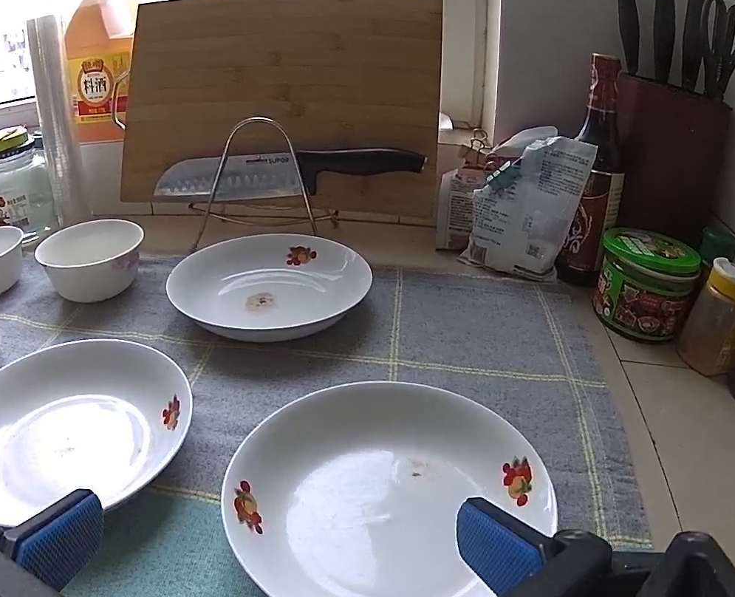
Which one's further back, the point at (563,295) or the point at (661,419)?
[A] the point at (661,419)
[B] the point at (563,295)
[B]

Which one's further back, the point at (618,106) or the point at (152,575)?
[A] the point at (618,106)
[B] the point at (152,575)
[A]

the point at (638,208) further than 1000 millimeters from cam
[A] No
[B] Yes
[A]

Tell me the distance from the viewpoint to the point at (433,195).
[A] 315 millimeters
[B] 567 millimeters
[B]

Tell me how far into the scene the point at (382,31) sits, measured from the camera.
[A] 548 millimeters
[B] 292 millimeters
[A]

